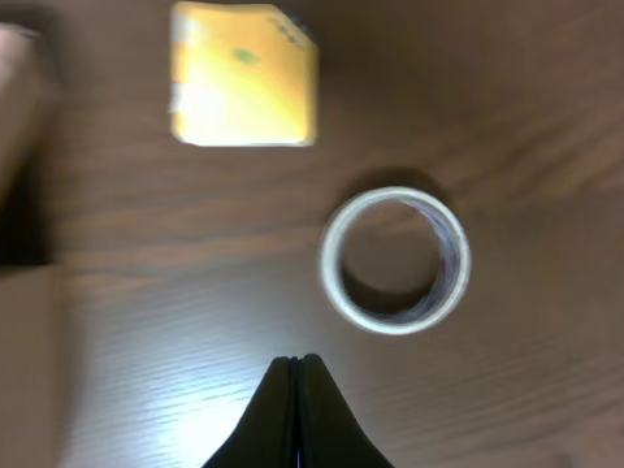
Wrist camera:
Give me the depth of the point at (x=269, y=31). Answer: 25.3cm
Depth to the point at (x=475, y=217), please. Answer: 28.6cm
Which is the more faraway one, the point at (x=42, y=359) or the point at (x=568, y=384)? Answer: the point at (x=568, y=384)
